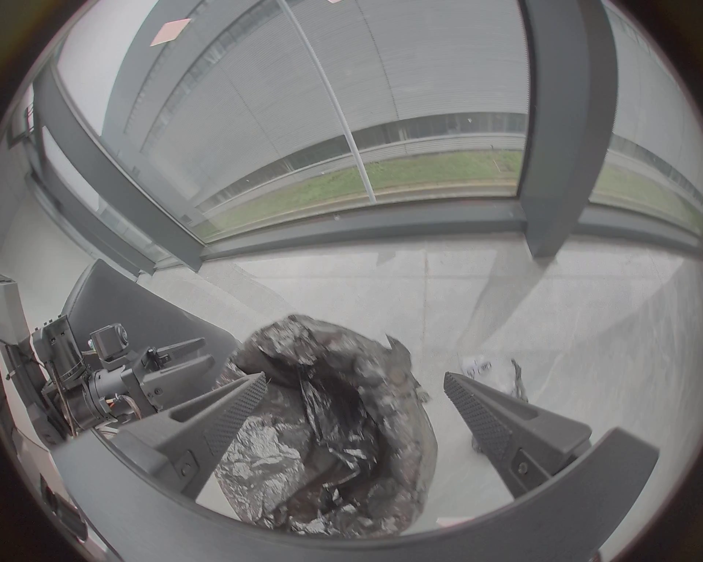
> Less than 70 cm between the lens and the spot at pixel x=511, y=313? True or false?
True
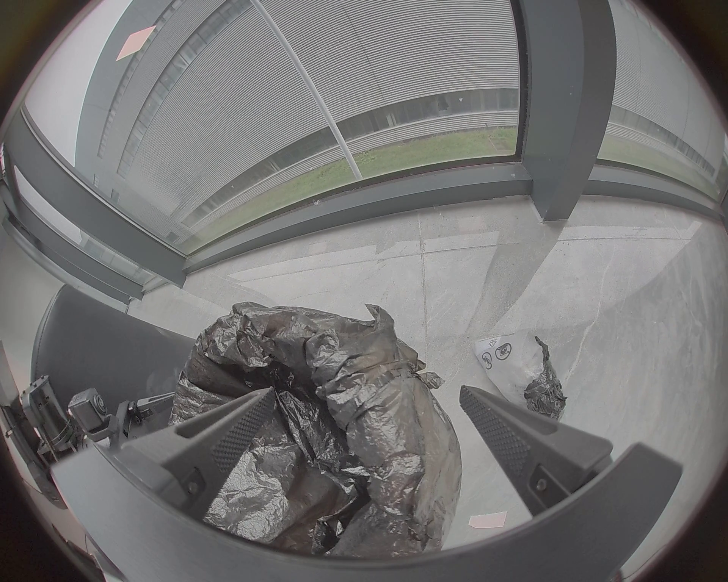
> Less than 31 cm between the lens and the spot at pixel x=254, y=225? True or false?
False
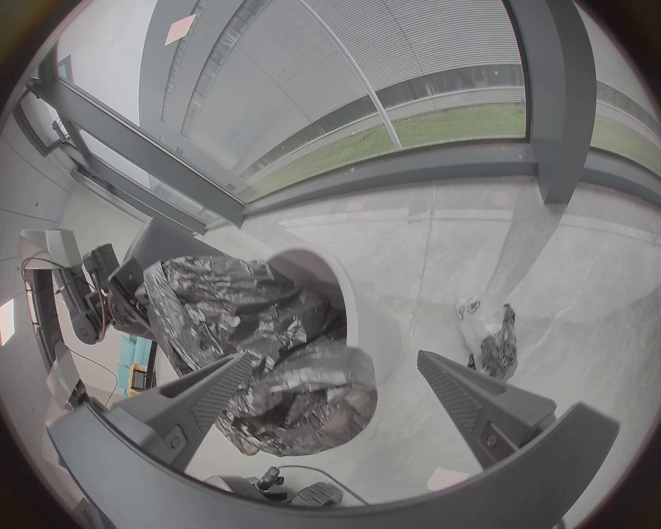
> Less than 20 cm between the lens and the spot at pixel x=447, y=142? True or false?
False
